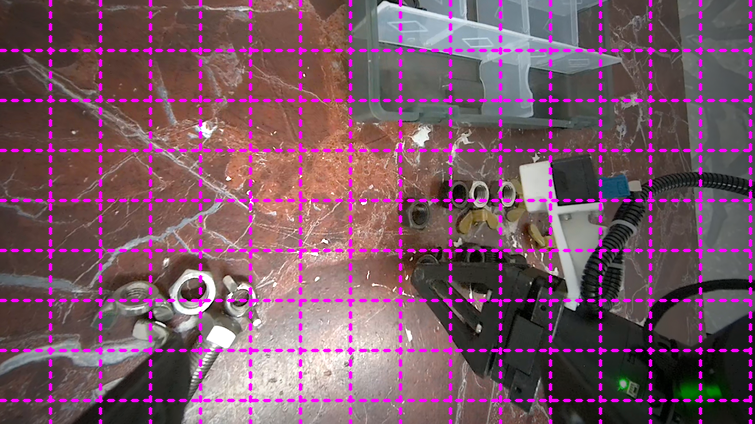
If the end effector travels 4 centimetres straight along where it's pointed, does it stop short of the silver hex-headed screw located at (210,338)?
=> yes
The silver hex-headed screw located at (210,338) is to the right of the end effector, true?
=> no
